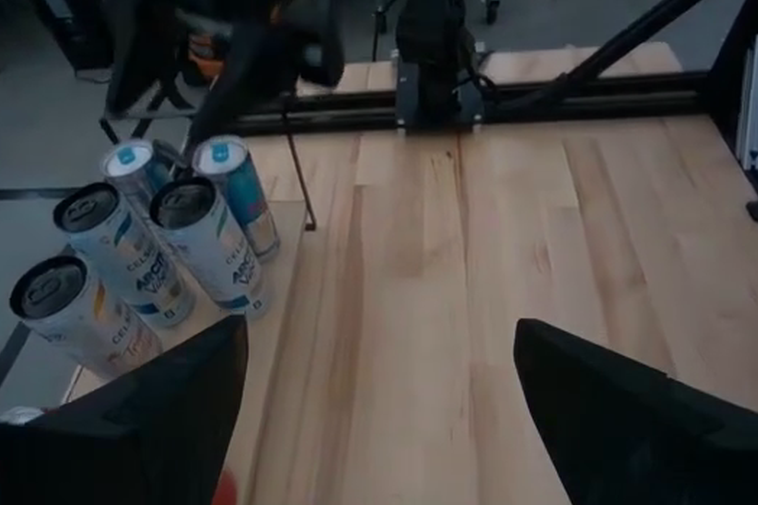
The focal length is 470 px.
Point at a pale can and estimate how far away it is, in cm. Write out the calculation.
Location: (201, 233)
Edge pixels: (188, 267), (242, 232)
Size in pixels = sqrt((242 - 188)^2 + (267 - 232)^2) = 64 px
Physical size: about 5.1 cm
Distance from the camera = focal length * physical size / size in pixels = 470 * 5.1 / 64 = 37.5 cm
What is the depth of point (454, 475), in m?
0.40
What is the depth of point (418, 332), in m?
0.49
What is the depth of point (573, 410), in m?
0.09
